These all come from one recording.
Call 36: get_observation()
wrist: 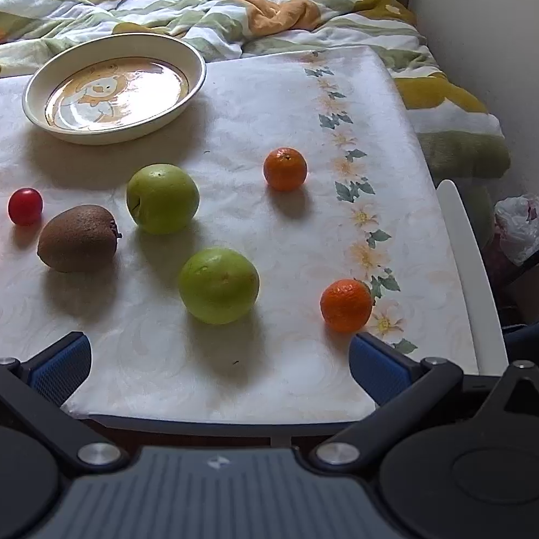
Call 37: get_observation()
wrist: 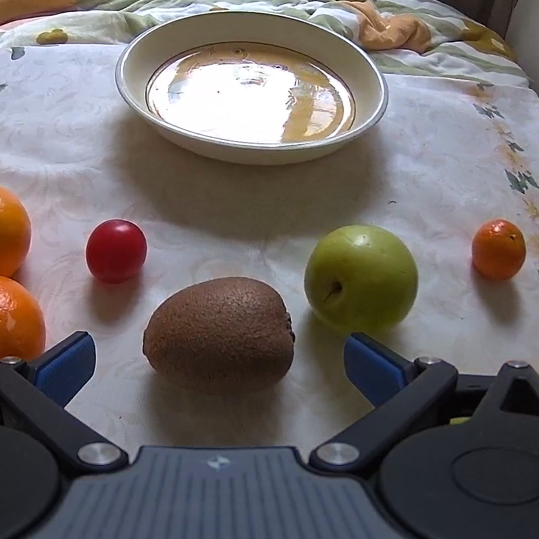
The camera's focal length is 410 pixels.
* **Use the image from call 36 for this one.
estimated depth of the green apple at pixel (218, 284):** 248mm
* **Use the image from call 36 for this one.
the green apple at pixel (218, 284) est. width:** 51mm
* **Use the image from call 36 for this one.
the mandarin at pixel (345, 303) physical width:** 38mm
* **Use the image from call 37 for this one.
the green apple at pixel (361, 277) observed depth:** 163mm
